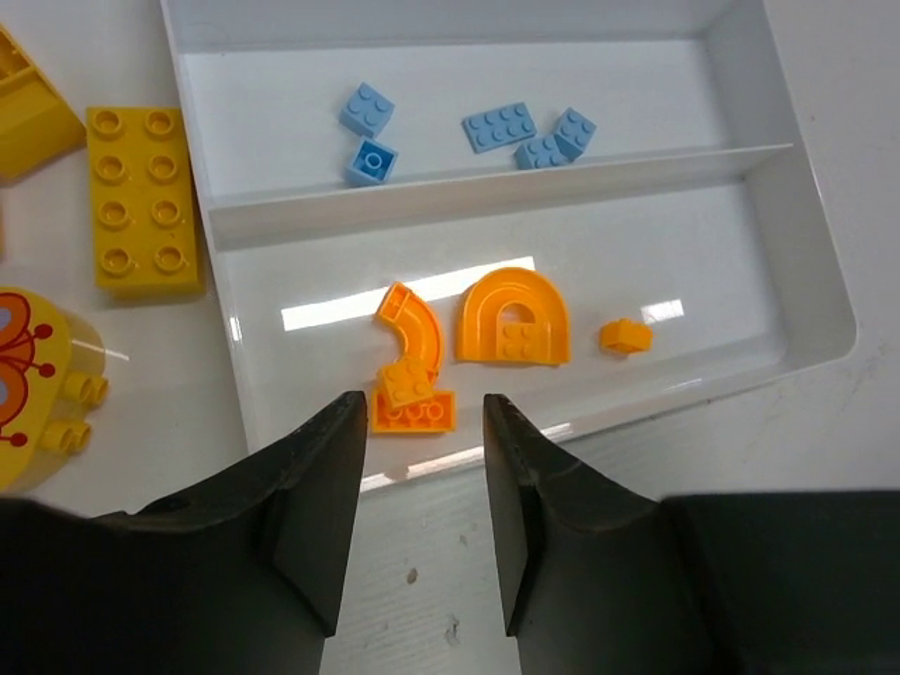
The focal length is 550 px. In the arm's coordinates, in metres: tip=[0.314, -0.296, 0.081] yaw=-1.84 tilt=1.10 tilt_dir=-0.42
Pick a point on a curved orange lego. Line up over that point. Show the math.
Curved orange lego: at (536, 336)
Going straight down, the gripper lands at: (395, 417)
Offset right in the picture ≈ 0.059 m
Offset up in the picture ≈ 0.034 m
Picture right, in the arm's axes = (cos(yaw), sin(yaw)) = (cos(-1.84), sin(-1.84)) = (-0.266, -0.964)
Picture up, in the arm's axes = (-sin(yaw), cos(yaw)) = (0.964, -0.266)
Move = offset right × picture right + offset up × picture up = 0.059 × (-0.266, -0.964) + 0.034 × (0.964, -0.266) = (0.017, -0.066) m
New position = tip + move = (0.314, -0.296) + (0.017, -0.066) = (0.331, -0.362) m
Distance to move = √(0.017² + (-0.066)²) = 0.068 m
Lined up to begin with (within 0.02 m)? 0.068 ≥ 0.02, so no
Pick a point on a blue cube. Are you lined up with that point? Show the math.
Blue cube: at (370, 168)
Going straight down, the gripper lands at: (395, 417)
Offset right in the picture ≈ -0.012 m
Offset up in the picture ≈ 0.097 m
Picture right, in the arm's axes = (cos(yaw), sin(yaw)) = (cos(-1.84), sin(-1.84)) = (-0.266, -0.964)
Picture up, in the arm's axes = (-sin(yaw), cos(yaw)) = (0.964, -0.266)
Move = offset right × picture right + offset up × picture up = -0.012 × (-0.266, -0.964) + 0.097 × (0.964, -0.266) = (0.097, -0.014) m
New position = tip + move = (0.314, -0.296) + (0.097, -0.014) = (0.411, -0.310) m
Distance to move = √(0.097² + (-0.014)²) = 0.098 m
Lined up (within 0.02 m)? 0.098 ≥ 0.02, so no
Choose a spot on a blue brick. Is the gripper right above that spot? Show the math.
Blue brick: at (508, 125)
Going straight down, the gripper lands at: (395, 417)
Offset right in the picture ≈ 0.050 m
Offset up in the picture ≈ 0.130 m
Picture right, in the arm's axes = (cos(yaw), sin(yaw)) = (cos(-1.84), sin(-1.84)) = (-0.266, -0.964)
Picture up, in the arm's axes = (-sin(yaw), cos(yaw)) = (0.964, -0.266)
Move = offset right × picture right + offset up × picture up = 0.050 × (-0.266, -0.964) + 0.130 × (0.964, -0.266) = (0.112, -0.083) m
New position = tip + move = (0.314, -0.296) + (0.112, -0.083) = (0.426, -0.379) m
Distance to move = √(0.112² + (-0.083)²) = 0.139 m
Lined up (within 0.02 m)? 0.139 ≥ 0.02, so no
